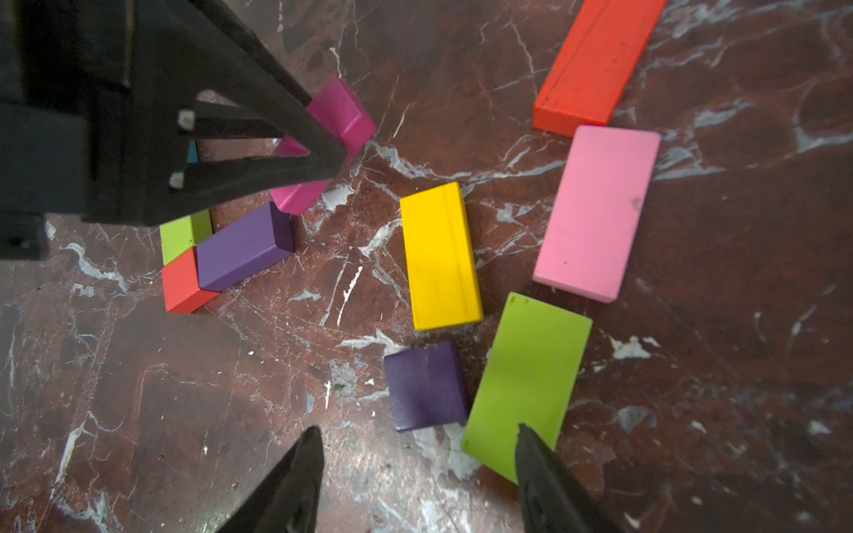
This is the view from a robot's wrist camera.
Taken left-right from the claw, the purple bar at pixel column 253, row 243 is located 4 inches to the left.
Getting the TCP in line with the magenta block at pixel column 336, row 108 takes 2 inches to the left and 3 inches up.
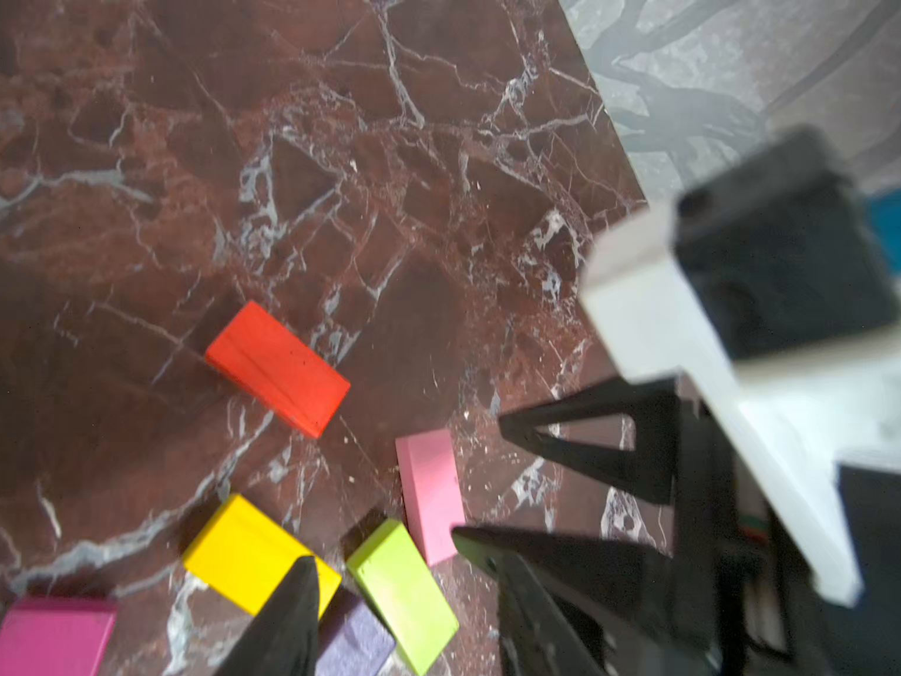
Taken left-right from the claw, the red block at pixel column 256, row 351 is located 3 inches to the left.
